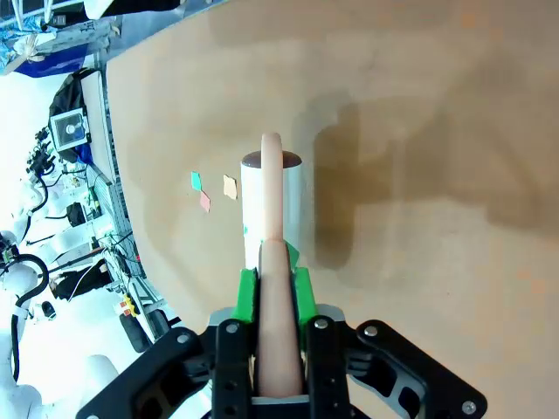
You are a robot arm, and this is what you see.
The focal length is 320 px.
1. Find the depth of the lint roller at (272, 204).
170 millimeters
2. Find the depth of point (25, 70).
2745 millimeters
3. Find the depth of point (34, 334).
2498 millimeters
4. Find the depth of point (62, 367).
2514 millimeters
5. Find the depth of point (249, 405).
94 millimeters
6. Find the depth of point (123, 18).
2929 millimeters
